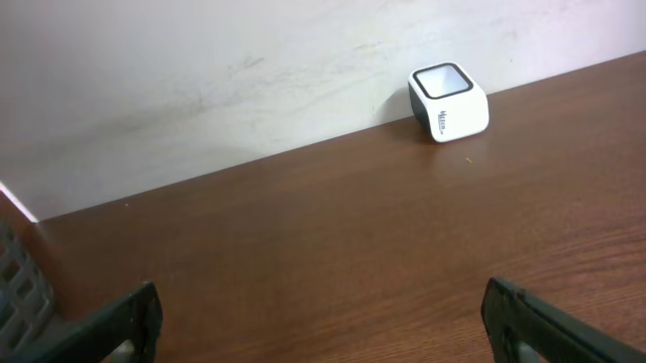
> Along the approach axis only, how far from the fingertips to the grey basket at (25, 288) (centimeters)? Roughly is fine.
Approx. 17 cm.
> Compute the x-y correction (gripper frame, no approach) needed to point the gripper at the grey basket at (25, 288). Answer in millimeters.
You'd move 291 mm to the left and 161 mm down.
